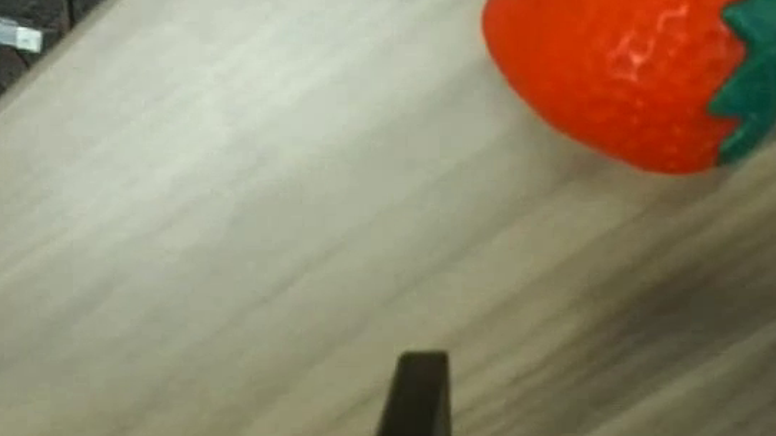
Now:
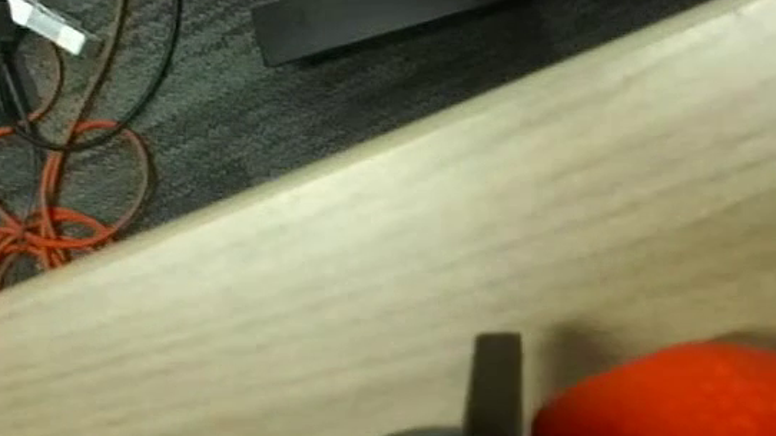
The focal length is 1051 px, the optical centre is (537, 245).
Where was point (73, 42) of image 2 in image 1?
[32, 40]
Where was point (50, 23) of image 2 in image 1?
[4, 29]
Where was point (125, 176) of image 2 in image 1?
hidden
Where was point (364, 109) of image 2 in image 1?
hidden
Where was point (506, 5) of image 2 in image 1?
out of view
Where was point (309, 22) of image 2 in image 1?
out of view
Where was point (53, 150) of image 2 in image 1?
hidden
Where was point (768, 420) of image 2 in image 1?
out of view
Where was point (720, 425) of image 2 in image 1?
out of view
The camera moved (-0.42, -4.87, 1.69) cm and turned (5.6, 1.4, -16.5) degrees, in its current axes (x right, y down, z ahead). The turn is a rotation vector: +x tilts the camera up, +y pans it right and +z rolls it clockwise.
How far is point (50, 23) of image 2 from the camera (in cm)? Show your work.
In image 1: (4, 29)
Lens distortion: small
Corrected for the turn = (4, 29) rotated by (-5.6, -1.4, 16.5) degrees = (52, -13)
Disparity in y = -13 − 23 = -36 px
Pixels from centre = -13 − 245 = -258 px
Depth = (focal length × move down − pixels from centre × move ahead) ÷ disparity = (1051 × (-4.87) − (-258) × 1.69) ÷ (-36) = (-5118.37 − (-436.02)) ÷ (-36) = -4682.35 ÷ (-36) = 130.1 cm
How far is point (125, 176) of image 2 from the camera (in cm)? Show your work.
In image 1: hidden, so can't triangulate
Estimated depth ≈ 135.1 cm
